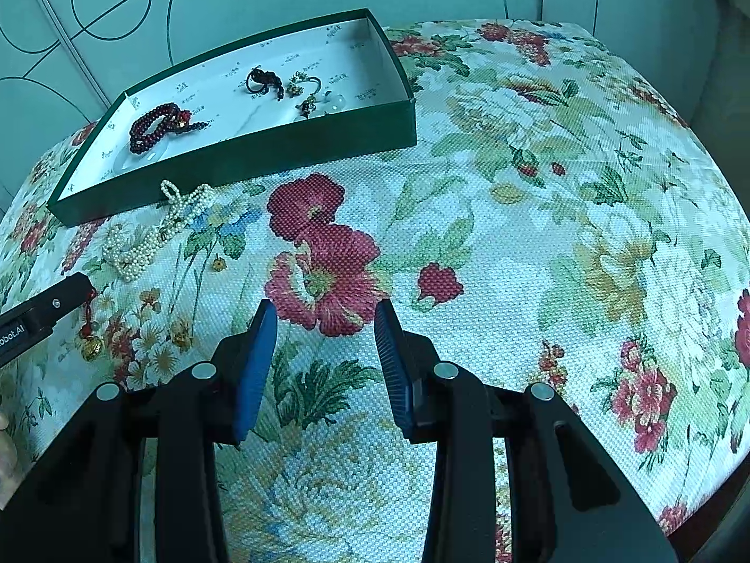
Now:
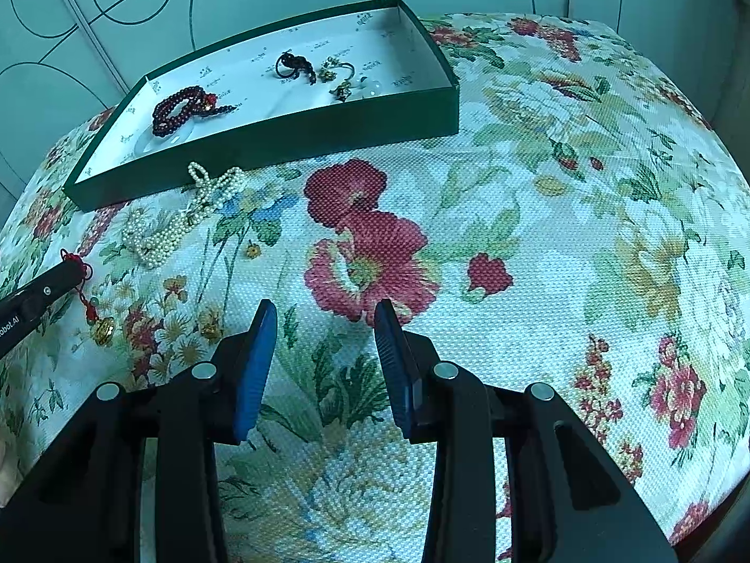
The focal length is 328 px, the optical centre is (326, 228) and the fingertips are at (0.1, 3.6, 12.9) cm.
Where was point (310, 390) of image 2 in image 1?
[269, 393]
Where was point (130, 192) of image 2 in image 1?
[110, 208]
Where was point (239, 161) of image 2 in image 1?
[209, 178]
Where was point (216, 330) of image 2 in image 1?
[186, 338]
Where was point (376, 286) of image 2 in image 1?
[329, 296]
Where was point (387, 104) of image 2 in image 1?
[349, 118]
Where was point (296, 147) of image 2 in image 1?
[262, 163]
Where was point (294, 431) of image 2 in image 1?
[256, 431]
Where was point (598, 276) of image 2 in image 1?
[555, 282]
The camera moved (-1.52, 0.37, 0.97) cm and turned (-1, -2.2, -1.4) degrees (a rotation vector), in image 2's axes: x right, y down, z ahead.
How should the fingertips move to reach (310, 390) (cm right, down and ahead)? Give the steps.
Same point in image 1: (269, 393)
Lens distortion: too large to triangulate
Estimated depth ≈ 12.2 cm
Right of the camera ≈ -0.7 cm
Down from the camera ≈ 6.6 cm
From the fingertips = (right, down, depth) - fingertips = (-0.7, 6.6, 12.2) - (0.1, 3.6, 12.9) = (-0.8, 3.0, -0.7) cm
Would the fingertips close on that exact spot? no
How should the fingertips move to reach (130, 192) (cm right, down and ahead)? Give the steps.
Same point in image 1: (110, 208)
Lens distortion: too large to triangulate
Estimated depth ≈ 23.0 cm
Right of the camera ≈ -15.9 cm
Down from the camera ≈ -2.9 cm
From the fingertips = (right, down, depth) - fingertips = (-15.9, -2.9, 23.0) - (0.1, 3.6, 12.9) = (-16.0, -6.5, 10.1) cm
Would the fingertips close on that exact spot? no
